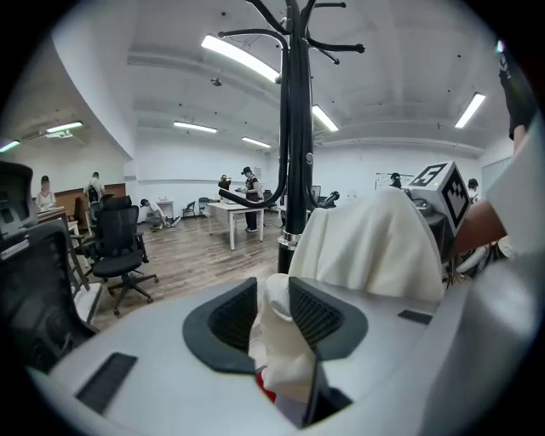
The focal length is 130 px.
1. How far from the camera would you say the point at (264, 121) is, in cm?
364.1 cm
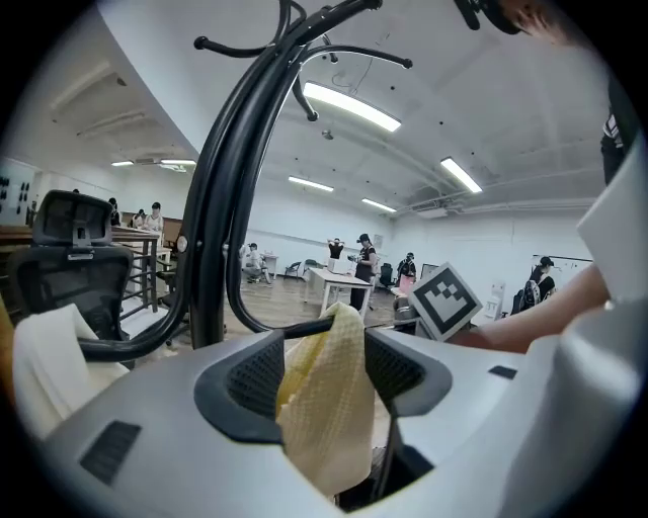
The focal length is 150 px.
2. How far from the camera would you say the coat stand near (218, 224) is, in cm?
10.3 cm
